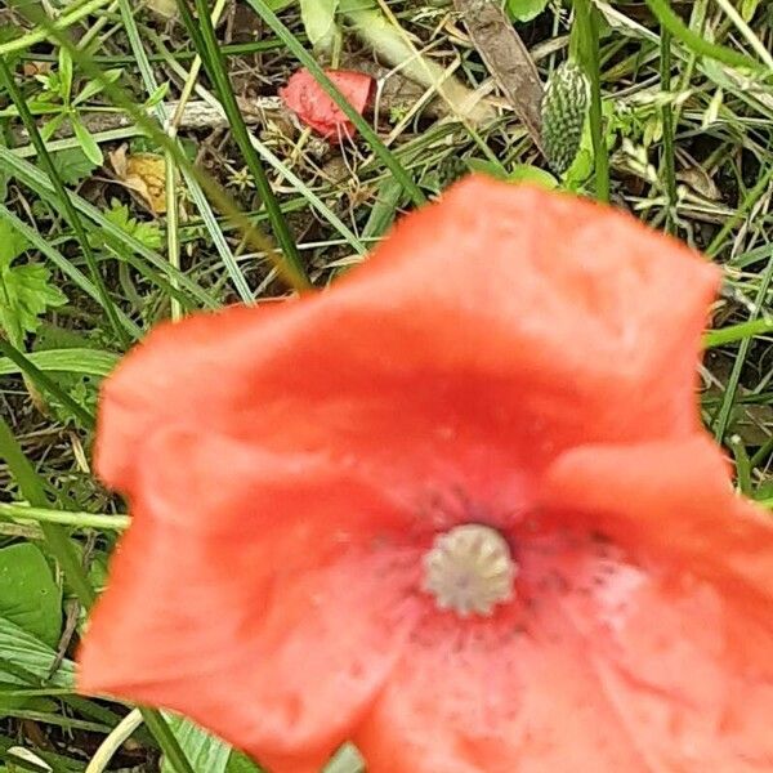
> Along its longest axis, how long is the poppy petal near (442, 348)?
5.4 centimeters
